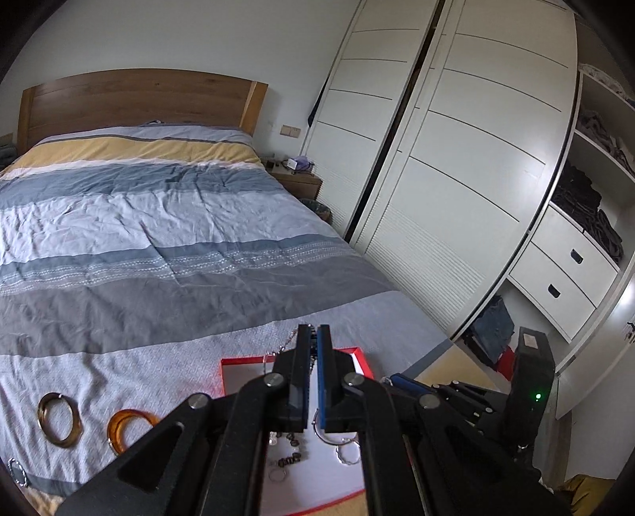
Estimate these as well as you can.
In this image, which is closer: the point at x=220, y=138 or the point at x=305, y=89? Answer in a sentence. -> Pretty sure it's the point at x=220, y=138.
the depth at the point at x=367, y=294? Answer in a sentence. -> I'd say 548mm.
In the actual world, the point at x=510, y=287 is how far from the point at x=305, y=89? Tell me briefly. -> Around 2038mm.
